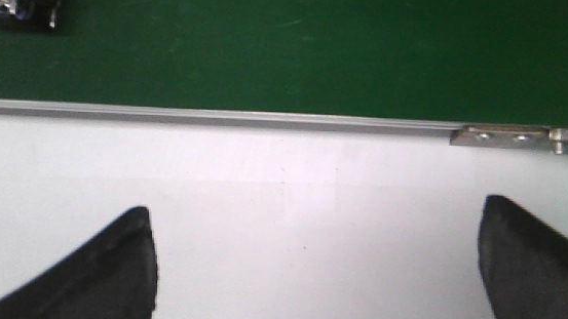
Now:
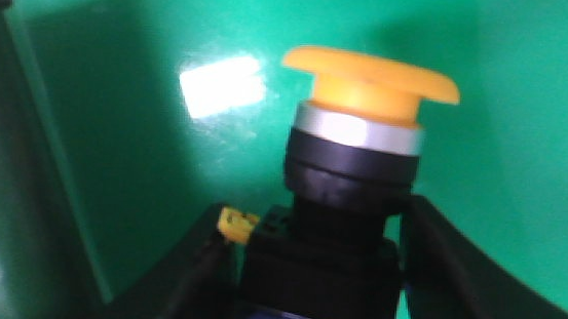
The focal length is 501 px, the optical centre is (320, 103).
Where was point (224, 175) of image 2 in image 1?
out of view
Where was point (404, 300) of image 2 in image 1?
on the gripper
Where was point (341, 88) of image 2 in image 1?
out of view
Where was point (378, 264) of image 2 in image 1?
on the gripper
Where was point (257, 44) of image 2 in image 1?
out of view
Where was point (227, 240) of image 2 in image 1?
out of view
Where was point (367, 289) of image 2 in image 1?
on the gripper
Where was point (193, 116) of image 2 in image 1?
out of view
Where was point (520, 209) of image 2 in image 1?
out of view
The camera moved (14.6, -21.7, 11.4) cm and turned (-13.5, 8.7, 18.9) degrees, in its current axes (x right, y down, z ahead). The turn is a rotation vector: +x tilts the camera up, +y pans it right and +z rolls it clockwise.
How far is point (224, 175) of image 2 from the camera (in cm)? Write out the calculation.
Match in image 1: out of view, so can't triangulate
Depth by eye ≈ 16.7 cm
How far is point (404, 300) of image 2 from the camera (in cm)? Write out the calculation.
Match in image 1: it moves with the camera, so can't triangulate
Depth by eye ≈ 7.5 cm
